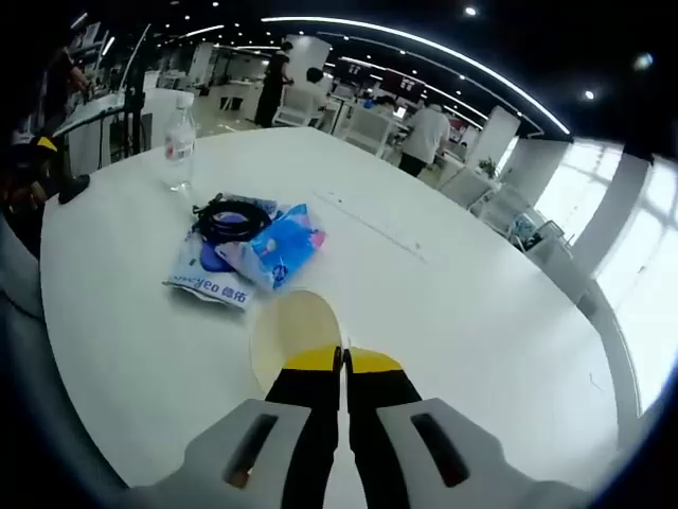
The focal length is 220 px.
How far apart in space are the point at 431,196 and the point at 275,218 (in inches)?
26.04

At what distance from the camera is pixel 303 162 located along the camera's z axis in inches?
24.11

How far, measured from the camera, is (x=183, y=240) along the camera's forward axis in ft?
0.869

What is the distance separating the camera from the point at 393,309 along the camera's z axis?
31.1 centimetres

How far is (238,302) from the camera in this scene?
0.219 metres

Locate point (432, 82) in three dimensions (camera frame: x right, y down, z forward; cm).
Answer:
(234.9, -438.5, 426.6)

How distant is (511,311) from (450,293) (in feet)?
0.704

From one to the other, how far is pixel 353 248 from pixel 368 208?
0.564 feet

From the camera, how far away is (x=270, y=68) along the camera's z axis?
2.560 metres

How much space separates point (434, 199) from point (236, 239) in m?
0.736

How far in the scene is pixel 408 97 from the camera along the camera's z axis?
7.993 ft

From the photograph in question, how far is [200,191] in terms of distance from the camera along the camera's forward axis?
0.357 metres

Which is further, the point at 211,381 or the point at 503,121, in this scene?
the point at 503,121

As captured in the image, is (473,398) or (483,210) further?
(483,210)

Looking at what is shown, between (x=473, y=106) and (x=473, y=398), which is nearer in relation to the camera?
(x=473, y=398)

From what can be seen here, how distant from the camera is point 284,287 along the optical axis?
0.903 feet

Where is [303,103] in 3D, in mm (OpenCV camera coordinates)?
(-524, -1974, 2511)

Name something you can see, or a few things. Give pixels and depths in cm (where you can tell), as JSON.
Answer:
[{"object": "bottle", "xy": [178, 141], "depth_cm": 27.1}, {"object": "coiled black cable", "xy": [235, 222]}, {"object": "pale paper cup", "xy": [293, 337], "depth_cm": 14.0}, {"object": "white table", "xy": [456, 308], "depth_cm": 35.9}]
